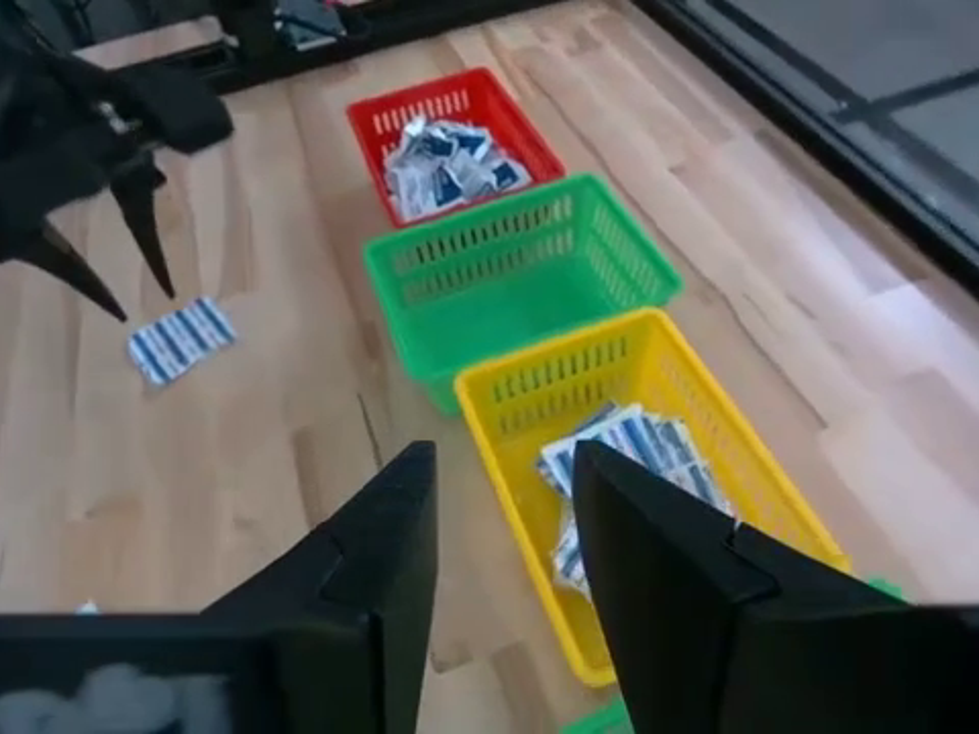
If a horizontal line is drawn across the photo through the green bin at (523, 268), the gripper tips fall below it.
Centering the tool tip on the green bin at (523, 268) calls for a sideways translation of 3.1 centimetres right.
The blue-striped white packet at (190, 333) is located 38.7 centimetres from the end effector's fingertips.
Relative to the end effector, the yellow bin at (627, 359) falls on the right.
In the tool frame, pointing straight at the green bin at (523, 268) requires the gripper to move down.
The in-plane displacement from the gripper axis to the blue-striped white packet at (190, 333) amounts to 19.1 centimetres left and 8.2 centimetres down.
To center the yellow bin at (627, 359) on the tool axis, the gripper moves 7.8 centimetres right and 6.6 centimetres down.
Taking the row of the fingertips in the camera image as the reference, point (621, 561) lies below it.
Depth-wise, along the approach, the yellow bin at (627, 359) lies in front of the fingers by 23.5 centimetres.
